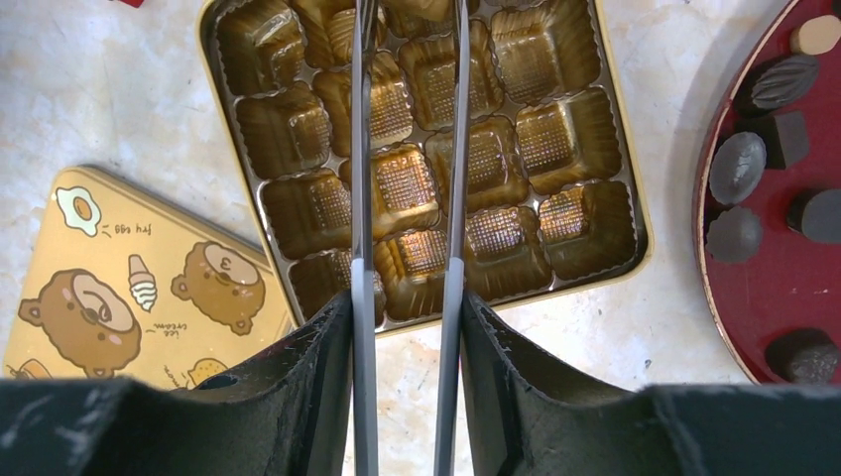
Measure how far the red plate at pixel (775, 293) is from the gripper's fingertips. Roughly is fine.
Answer: 9 inches
Current distance from fingertips to the chocolate at pixel (780, 128)? Roughly is fine.
Answer: 8 inches
